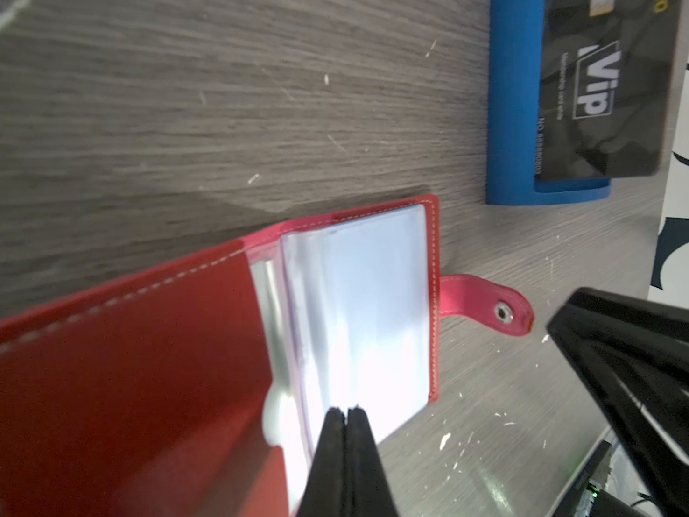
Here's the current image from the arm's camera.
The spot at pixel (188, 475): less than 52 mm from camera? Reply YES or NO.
NO
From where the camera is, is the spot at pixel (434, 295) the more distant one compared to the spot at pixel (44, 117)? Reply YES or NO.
YES
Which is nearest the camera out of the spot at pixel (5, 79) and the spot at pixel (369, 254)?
the spot at pixel (5, 79)
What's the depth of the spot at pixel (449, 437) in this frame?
about 198 mm
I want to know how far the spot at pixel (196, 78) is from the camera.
about 82 mm
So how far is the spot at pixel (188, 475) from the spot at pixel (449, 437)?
about 158 mm
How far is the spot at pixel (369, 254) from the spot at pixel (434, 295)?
about 50 mm
